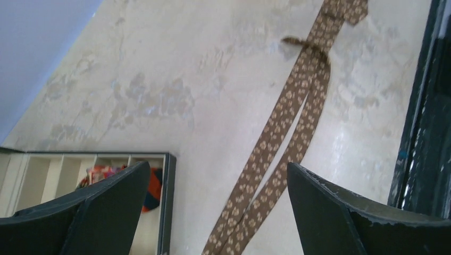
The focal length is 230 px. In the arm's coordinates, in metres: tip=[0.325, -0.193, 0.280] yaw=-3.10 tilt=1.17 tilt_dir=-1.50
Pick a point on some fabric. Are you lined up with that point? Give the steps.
Fabric: pixel (240, 220)
Where the gripper would land if lowered straight down: (234, 191)
Gap right in the picture ~ 0.010 m
Gap up in the picture ~ -0.046 m
Picture right, in the arm's axes = (cos(yaw), sin(yaw)) = (cos(-3.10), sin(-3.10)) = (-0.999, -0.042)
Picture up, in the arm's axes = (-sin(yaw), cos(yaw)) = (0.042, -0.999)
Move = gap right * picture right + gap up * picture up = 0.010 * (-0.999, -0.042) + (-0.046) * (0.042, -0.999) = (-0.012, 0.046) m
Target = tip + move = (0.325, -0.193) + (-0.012, 0.046) = (0.313, -0.147) m
Length of the move = sqrt((-0.012)**2 + 0.046**2) = 0.048 m
Lined up (within 0.02 m)? 0.048 >= 0.02, so no
